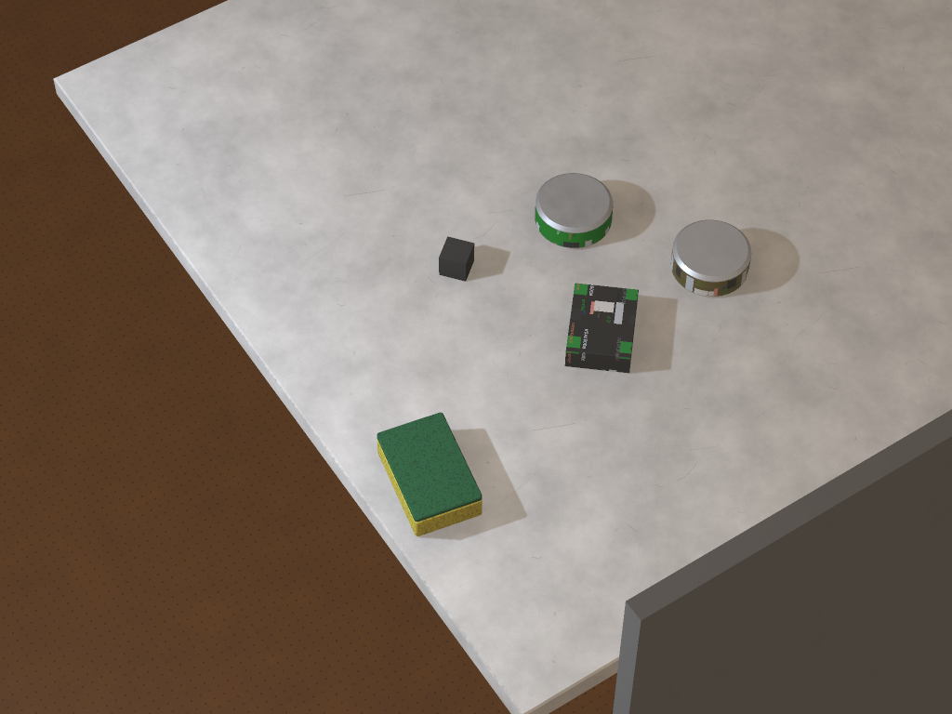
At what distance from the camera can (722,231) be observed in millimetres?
2405

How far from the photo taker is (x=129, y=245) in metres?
3.470

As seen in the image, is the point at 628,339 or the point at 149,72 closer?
the point at 628,339

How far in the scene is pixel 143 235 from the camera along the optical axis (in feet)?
11.425

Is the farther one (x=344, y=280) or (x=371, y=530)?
(x=371, y=530)

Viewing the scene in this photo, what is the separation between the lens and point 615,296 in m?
2.360

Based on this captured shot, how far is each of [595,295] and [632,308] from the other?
42mm

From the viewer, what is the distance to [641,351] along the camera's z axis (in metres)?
2.353

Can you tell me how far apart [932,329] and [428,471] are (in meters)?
0.574

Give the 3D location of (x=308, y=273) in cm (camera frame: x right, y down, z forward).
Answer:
(-18.2, -9.0, 241.4)

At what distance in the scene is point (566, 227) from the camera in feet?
7.899

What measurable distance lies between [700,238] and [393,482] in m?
0.443

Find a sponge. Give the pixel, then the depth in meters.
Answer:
(429, 474), 2.221 meters

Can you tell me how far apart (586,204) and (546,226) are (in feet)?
0.166

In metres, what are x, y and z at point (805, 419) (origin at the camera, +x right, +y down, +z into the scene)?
(0.342, 0.065, 2.303)

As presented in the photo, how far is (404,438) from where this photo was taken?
7.371 ft

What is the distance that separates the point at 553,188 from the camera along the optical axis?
8.003 feet

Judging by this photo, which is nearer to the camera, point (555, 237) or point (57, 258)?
point (555, 237)
